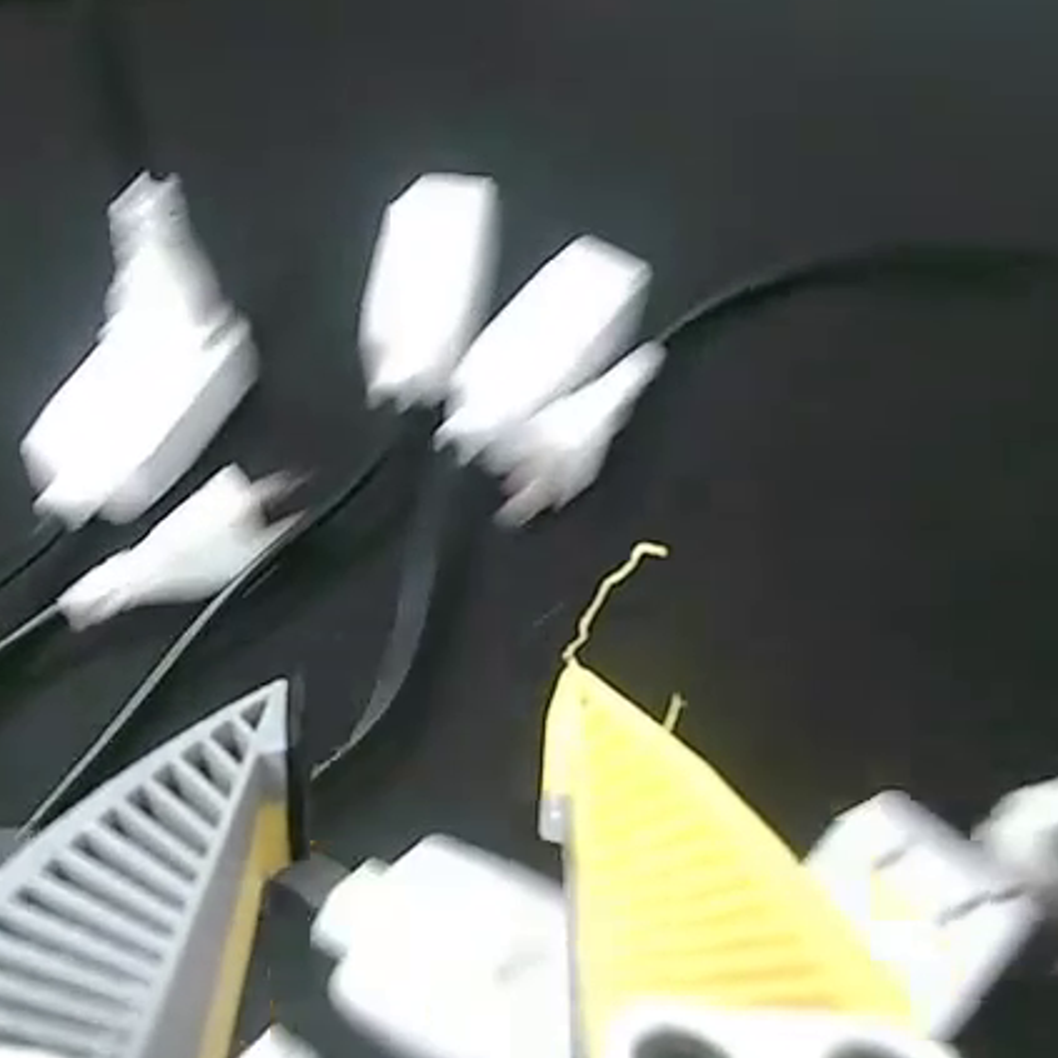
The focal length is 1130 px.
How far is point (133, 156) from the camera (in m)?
0.340
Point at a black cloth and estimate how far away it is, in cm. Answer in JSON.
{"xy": [916, 493], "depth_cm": 26.0}
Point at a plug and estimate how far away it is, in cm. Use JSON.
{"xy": [431, 271], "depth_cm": 26.5}
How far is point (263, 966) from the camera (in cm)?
20.4
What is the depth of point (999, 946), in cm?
18.5
